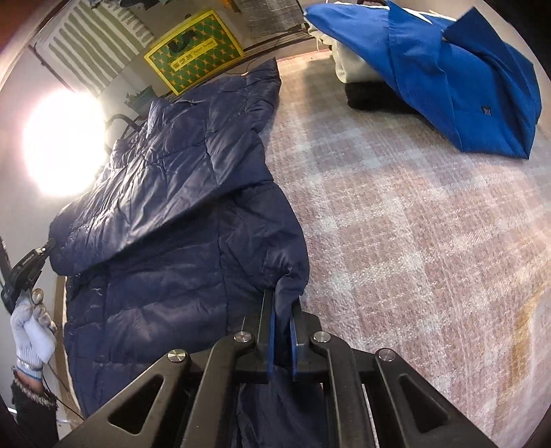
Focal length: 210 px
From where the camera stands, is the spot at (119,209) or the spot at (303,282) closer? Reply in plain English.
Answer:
Comparing the spot at (119,209) with the spot at (303,282), the nearer to the camera is the spot at (303,282).
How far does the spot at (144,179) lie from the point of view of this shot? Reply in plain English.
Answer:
The depth at the spot at (144,179) is 204 mm.
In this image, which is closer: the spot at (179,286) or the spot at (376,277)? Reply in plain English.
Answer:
Checking the spot at (179,286) against the spot at (376,277), the one with less depth is the spot at (376,277).
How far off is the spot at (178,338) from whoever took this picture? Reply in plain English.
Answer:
Looking through the camera, the spot at (178,338) is about 130 mm away.
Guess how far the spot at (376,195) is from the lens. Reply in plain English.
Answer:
The spot at (376,195) has a depth from the camera of 132 mm.
